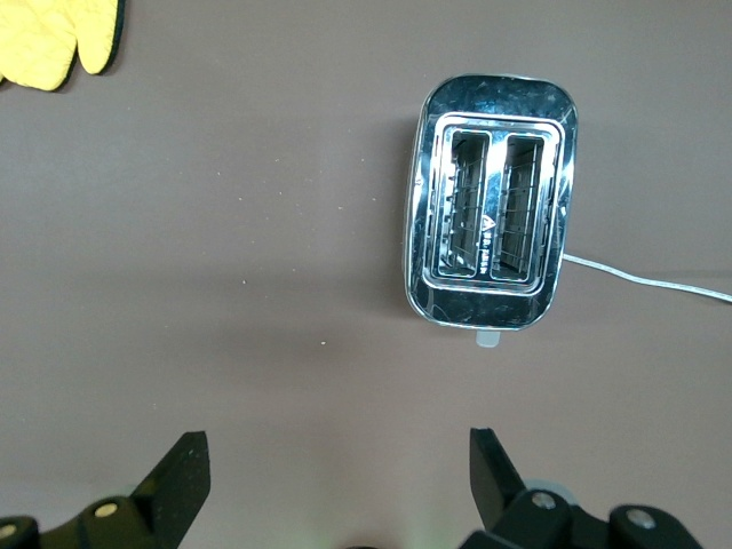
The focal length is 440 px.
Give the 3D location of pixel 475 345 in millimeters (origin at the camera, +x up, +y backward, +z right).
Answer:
(-100, -633, 152)

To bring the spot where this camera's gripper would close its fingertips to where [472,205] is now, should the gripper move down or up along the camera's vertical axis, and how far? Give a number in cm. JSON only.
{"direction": "up", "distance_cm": 13.3}

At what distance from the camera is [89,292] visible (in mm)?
653

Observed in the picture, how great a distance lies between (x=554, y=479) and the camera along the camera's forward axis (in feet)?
2.15

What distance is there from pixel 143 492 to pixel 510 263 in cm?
43.5

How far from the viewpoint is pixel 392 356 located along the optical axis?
2.106 feet

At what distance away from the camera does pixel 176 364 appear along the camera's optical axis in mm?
661

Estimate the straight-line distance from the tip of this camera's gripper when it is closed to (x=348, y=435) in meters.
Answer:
0.53

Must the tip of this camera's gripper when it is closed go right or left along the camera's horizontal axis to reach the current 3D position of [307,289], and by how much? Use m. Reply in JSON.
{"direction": "left", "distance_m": 0.077}

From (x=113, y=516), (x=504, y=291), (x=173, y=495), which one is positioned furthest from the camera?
(x=504, y=291)

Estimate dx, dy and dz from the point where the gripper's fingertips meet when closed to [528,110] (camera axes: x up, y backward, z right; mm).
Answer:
(215, -248, 161)

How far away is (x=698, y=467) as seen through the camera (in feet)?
2.10

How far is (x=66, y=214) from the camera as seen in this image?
638 millimetres

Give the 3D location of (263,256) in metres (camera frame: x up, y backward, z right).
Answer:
(0.028, -0.631, -0.150)

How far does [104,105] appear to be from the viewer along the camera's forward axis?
2.013 feet

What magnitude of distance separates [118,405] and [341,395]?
0.35m

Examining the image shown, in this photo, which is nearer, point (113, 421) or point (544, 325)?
point (544, 325)

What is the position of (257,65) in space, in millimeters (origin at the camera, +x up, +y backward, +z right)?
(284, -594, -150)

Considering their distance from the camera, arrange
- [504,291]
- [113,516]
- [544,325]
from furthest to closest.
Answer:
[544,325]
[504,291]
[113,516]

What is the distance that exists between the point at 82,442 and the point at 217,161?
1.604 ft

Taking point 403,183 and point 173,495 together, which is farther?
point 403,183

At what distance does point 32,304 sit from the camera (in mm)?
661

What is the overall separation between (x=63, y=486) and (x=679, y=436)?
0.95m

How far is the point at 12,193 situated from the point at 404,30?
60.5 cm

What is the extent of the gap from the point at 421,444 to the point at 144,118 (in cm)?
61.4

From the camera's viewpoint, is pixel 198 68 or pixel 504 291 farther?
pixel 198 68

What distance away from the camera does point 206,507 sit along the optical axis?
0.69 meters
